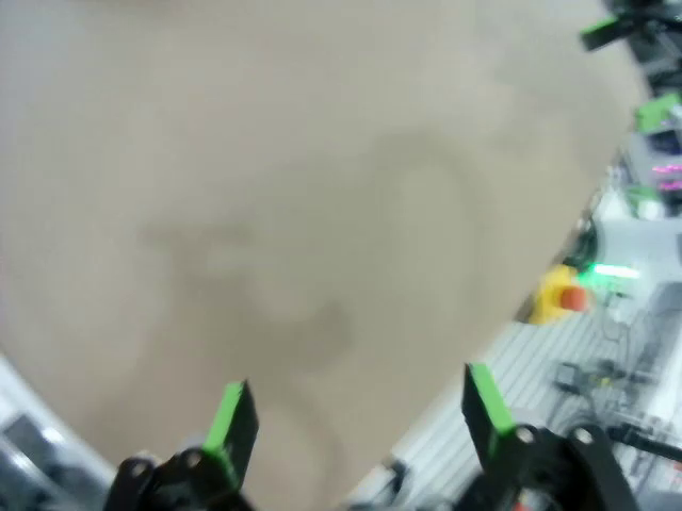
How far away from the viewer does the spot at pixel 196,252 sit? Report lengths in cm.
26.1 cm.
Which of these two is further from the camera: the spot at pixel 80,303, the spot at pixel 494,323?
The spot at pixel 494,323.
Given the spot at pixel 483,299 and the spot at pixel 118,358, return the one farther from the camera.
The spot at pixel 483,299.
Find the depth of the spot at pixel 84,368. Report lengths in cm.
22.9 cm.
Find the distance between the spot at pixel 613,180 and the camera. Report lengths in cm.
61.8 cm.
what's the real distance the spot at pixel 483,299 to the spot at pixel 84,368
Report lengths in cm.
34.7 cm.
